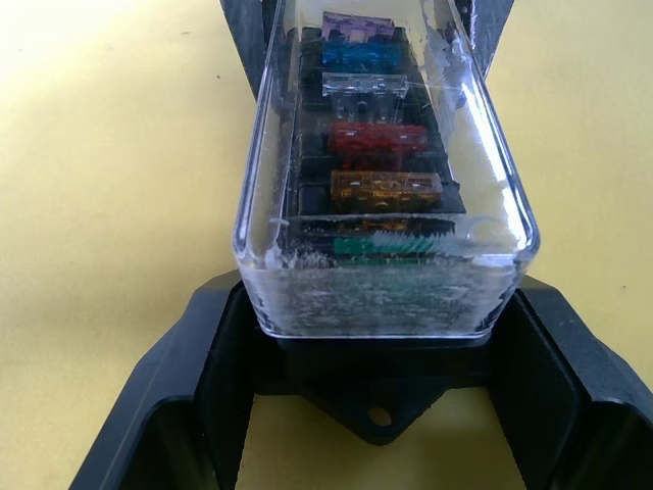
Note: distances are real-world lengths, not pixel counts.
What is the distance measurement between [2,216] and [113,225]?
0.124ft

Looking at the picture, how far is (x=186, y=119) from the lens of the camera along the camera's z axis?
149mm

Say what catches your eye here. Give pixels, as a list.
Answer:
- clear cover [383,153]

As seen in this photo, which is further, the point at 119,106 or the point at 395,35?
the point at 119,106

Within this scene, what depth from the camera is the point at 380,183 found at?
6.8cm

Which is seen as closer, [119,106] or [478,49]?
[478,49]

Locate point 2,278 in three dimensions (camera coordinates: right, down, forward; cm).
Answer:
(-9.3, 1.0, 11.3)

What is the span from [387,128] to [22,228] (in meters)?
0.117

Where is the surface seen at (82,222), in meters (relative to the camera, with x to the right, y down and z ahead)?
(-0.076, -0.007, 0.123)

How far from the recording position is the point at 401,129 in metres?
0.075

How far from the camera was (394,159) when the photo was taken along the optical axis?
2.83 inches

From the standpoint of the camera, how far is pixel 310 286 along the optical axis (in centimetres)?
6.1

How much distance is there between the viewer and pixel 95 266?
0.114 metres

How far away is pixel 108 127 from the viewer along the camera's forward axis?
0.150m

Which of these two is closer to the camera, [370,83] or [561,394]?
[561,394]

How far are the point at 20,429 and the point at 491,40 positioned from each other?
138 millimetres

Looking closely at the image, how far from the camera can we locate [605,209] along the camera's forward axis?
119 millimetres

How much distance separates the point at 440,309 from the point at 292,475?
0.155ft
